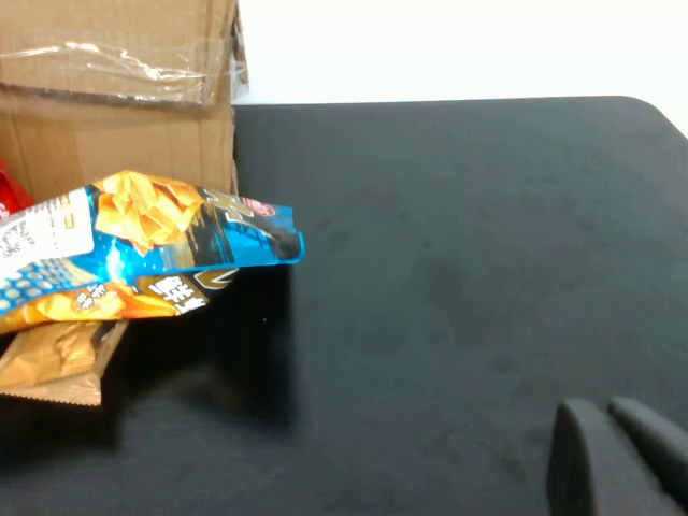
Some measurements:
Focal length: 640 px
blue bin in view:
no
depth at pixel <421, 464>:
32.8cm
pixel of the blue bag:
<161, 243>
